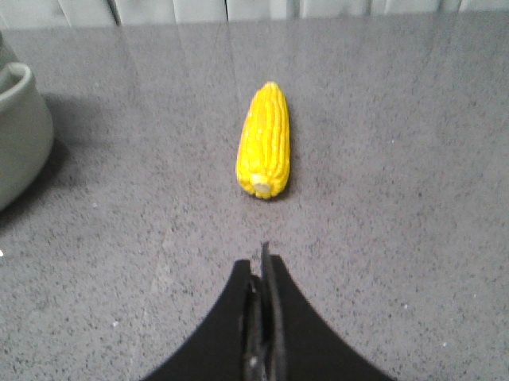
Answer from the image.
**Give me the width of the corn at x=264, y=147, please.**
49 mm

